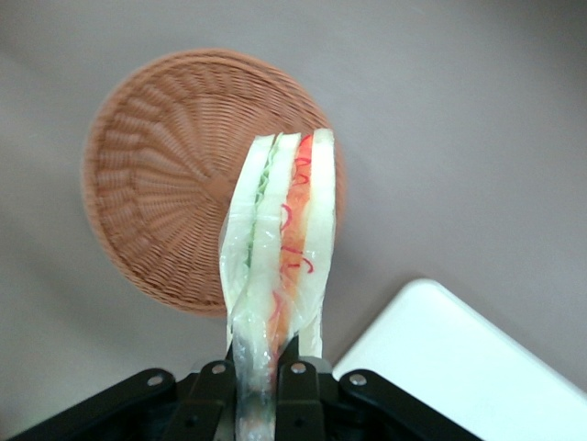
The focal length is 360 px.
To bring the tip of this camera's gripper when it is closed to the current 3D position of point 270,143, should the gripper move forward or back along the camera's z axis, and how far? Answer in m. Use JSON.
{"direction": "forward", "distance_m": 0.025}

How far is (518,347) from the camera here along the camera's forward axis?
0.461 metres

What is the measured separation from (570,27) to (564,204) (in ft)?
0.648

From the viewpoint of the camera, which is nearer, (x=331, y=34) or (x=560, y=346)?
(x=331, y=34)

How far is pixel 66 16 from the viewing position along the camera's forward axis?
41.8 cm

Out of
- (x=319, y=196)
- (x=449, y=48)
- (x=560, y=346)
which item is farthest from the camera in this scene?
(x=560, y=346)

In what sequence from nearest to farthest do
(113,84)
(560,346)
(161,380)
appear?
(161,380)
(113,84)
(560,346)

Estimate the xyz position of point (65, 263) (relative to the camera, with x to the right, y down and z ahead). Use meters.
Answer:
(-0.310, 0.051, 0.476)

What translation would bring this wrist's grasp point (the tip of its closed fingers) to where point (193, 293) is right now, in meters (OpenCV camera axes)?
(-0.111, 0.030, 0.266)

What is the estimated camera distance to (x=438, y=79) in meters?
0.409

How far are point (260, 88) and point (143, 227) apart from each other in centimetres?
22.1

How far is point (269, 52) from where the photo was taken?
1.356ft

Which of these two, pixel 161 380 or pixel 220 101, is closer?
pixel 161 380

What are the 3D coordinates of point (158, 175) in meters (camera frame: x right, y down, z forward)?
(-0.168, -0.060, 0.434)

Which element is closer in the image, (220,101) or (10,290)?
(220,101)

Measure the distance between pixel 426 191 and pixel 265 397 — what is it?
371mm

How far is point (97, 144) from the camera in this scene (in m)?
0.391

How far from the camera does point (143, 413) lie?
0.100 meters

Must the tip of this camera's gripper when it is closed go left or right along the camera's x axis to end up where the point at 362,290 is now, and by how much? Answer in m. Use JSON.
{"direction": "right", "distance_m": 0.098}

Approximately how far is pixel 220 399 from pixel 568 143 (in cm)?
48.7

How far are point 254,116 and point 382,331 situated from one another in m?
0.315

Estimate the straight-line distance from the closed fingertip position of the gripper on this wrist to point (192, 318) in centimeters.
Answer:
35.0

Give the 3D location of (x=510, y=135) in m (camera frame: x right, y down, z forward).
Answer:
(0.252, -0.106, 0.416)

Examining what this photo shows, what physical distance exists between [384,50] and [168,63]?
0.240m

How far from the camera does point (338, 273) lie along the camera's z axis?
18.04 inches

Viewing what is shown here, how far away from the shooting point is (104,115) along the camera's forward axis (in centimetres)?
38.1

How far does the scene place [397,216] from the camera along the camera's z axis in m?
0.441
